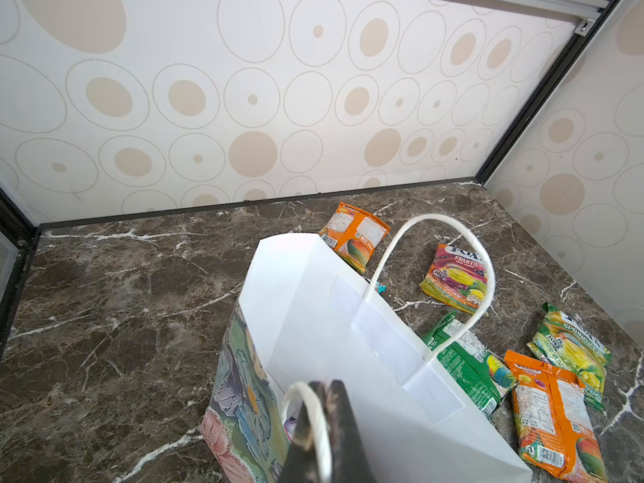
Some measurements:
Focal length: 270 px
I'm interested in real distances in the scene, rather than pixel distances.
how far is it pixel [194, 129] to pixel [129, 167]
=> 141mm.
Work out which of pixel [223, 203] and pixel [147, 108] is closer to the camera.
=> Pixel [147, 108].
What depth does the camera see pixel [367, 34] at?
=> 494mm.
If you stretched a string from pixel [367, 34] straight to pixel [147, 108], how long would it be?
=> 406mm.
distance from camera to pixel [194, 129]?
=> 509mm.
